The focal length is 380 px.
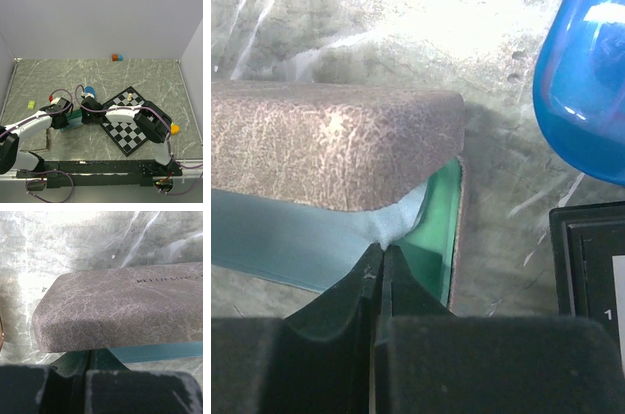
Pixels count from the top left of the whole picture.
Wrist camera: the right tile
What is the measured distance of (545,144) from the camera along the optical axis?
126mm

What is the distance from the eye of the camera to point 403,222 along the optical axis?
0.14m

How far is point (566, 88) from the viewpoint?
0.09 m

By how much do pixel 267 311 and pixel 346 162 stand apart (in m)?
0.16

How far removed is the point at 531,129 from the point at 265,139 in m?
0.09

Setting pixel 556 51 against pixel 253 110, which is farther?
pixel 556 51

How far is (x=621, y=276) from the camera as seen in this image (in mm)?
108

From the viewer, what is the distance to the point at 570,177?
126mm

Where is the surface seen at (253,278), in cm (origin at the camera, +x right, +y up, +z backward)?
(-8.4, -3.6, -18.5)

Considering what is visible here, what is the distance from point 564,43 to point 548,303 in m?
0.09

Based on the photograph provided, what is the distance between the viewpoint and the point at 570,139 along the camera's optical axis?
0.308 ft

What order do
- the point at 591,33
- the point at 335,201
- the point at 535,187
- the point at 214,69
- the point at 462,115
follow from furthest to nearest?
the point at 214,69 → the point at 535,187 → the point at 462,115 → the point at 591,33 → the point at 335,201

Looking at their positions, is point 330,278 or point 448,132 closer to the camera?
point 448,132

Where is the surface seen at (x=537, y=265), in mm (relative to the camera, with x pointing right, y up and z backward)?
(42, -21, -136)

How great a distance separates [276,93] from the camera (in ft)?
0.24

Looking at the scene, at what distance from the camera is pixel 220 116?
0.06 meters

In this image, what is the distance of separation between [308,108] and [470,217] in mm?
91
